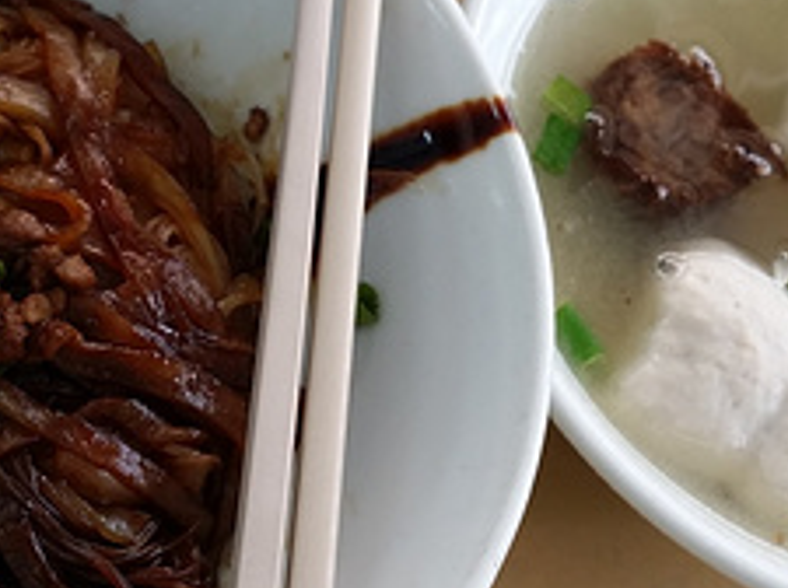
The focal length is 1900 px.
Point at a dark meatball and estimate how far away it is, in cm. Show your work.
Location: (674, 131)
Endpoints: (597, 78), (747, 183)
Apparent size = sqrt((747 - 597)^2 + (183 - 78)^2) = 183 px
Real size ≈ 2.7 cm
Distance = focal length * real size / apparent size = 1900 * 2.7 / 183 = 28.0 cm
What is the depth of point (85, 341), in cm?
21.0
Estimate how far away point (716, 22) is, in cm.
29.4
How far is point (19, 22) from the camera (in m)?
0.237
